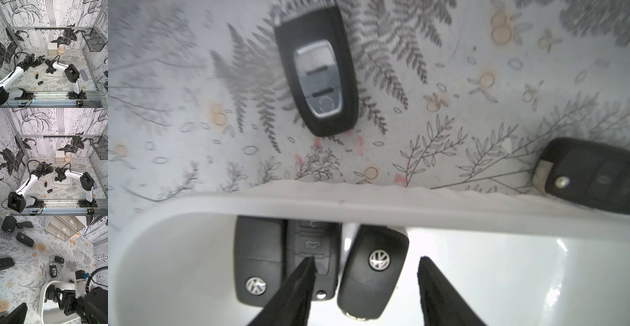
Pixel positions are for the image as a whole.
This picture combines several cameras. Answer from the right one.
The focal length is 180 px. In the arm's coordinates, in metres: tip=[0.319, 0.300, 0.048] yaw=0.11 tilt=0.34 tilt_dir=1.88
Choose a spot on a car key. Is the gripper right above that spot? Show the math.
Car key: pixel (374, 271)
Going straight down, the gripper lands at: (369, 250)
Gap right in the picture: about 0.003 m
Gap up in the picture: about -0.012 m
Picture right, in the arm's axes = (cos(yaw), sin(yaw)) = (cos(0.11), sin(0.11)) = (0.994, 0.110)
Picture up, in the arm's axes = (-sin(yaw), cos(yaw)) = (-0.110, 0.994)
Move = gap right * picture right + gap up * picture up = 0.003 * (0.994, 0.110) + (-0.012) * (-0.110, 0.994) = (0.004, -0.012) m
New position = tip + move = (0.319, 0.300) + (0.004, -0.012) = (0.323, 0.288) m
Distance to move = sqrt(0.004^2 + (-0.012)^2) = 0.013 m
Lined up (within 0.02 m)? 0.013 < 0.02, so yes
